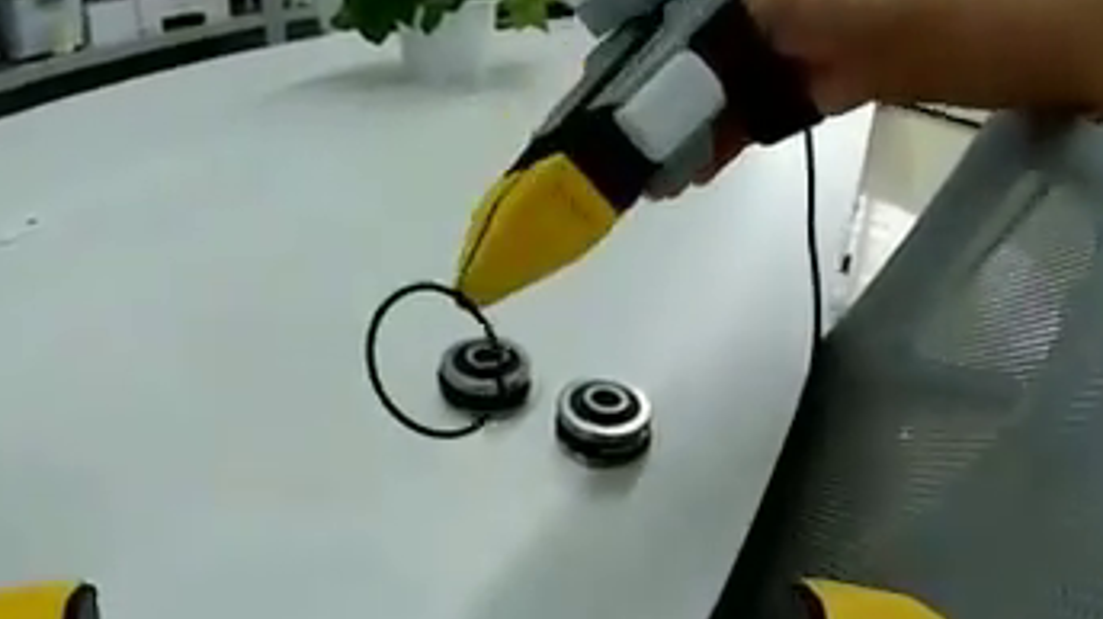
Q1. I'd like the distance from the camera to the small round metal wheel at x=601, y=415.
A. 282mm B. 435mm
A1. A

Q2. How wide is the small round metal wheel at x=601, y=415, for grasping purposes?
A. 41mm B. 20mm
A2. A

